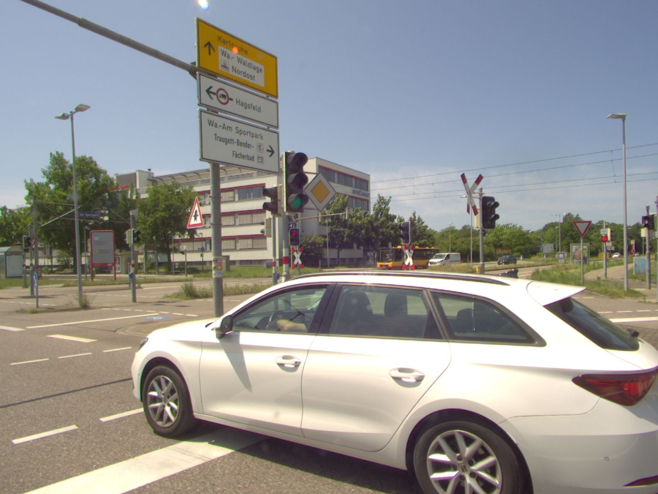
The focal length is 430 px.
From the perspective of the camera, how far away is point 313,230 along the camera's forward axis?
61.1 metres

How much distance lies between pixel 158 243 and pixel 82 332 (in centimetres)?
4315

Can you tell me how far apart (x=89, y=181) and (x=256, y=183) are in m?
21.1

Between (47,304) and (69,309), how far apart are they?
330 cm

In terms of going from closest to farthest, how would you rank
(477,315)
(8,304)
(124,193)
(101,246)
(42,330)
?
(477,315)
(42,330)
(8,304)
(101,246)
(124,193)

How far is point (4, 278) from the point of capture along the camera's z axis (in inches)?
1538

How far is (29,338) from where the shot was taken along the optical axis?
940 cm

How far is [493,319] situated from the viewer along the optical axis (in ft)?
9.06

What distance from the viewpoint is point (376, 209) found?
65.1m

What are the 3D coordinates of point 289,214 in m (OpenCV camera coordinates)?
(-0.77, -0.60, 8.48)

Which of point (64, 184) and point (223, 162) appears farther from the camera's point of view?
point (64, 184)

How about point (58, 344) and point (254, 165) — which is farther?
point (254, 165)

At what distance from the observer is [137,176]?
7101 cm

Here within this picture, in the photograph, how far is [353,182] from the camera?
7010cm

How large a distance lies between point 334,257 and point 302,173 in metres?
55.9

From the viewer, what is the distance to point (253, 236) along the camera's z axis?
57684 millimetres

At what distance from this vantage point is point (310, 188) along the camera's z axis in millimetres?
8802

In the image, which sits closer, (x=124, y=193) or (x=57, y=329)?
(x=57, y=329)

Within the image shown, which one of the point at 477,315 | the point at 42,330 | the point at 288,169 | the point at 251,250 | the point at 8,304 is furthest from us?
the point at 251,250

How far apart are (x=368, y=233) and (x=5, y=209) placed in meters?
56.3

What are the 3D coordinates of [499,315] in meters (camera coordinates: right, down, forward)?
(1.19, 0.46, 2.96)

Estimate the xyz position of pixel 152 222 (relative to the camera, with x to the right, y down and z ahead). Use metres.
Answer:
(-19.67, -2.56, 48.54)

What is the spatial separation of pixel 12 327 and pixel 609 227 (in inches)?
1209
